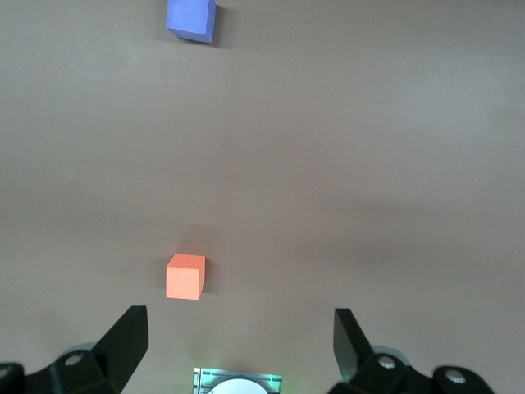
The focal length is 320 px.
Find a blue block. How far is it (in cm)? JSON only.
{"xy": [190, 20], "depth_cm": 46.7}
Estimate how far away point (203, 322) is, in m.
0.667
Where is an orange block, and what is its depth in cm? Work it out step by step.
Position in the image: (184, 270)
Edges: (183, 298), (187, 255)
Size in pixels = √((187 − 183)² + (298 − 255)²) = 43 px
Physical size ≈ 7.9 cm
Distance from the camera = focal length × physical size ÷ size in pixels = 320 × 7.9 ÷ 43 = 58.8 cm
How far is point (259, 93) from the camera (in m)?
0.551
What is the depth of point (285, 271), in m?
0.636
